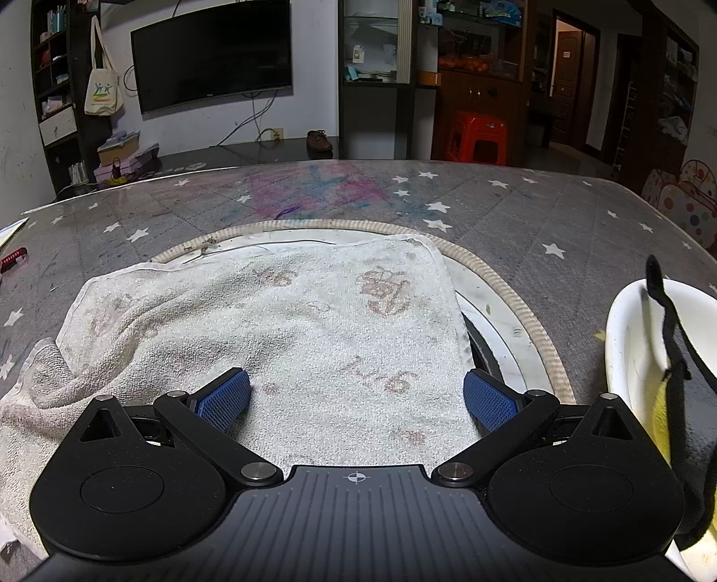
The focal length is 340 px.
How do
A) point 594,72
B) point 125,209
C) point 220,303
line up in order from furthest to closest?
point 594,72 > point 125,209 > point 220,303

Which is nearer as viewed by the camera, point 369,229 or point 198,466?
point 198,466

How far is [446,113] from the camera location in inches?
73.64

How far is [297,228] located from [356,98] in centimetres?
183.4

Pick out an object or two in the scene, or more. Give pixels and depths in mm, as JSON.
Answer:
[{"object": "stained white towel", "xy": [291, 322], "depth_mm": 184}, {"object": "round mat", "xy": [515, 304], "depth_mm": 198}]

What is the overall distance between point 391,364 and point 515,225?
0.663 ft

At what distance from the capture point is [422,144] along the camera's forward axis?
200.5 centimetres

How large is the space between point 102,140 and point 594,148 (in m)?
5.44

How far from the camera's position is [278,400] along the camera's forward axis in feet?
0.47

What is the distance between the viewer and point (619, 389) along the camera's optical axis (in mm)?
95

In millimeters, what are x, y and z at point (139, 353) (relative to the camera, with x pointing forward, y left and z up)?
(146, 113, -30)

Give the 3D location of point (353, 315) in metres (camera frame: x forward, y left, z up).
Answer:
(0.190, 0.002, -0.012)

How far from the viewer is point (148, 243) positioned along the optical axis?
0.831 ft

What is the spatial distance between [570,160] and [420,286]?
4.13 metres

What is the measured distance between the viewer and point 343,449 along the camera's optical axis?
127 mm

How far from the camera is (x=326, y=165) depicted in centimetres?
39.6

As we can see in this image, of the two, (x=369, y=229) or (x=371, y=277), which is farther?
(x=369, y=229)

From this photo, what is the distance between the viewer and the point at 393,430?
134 millimetres
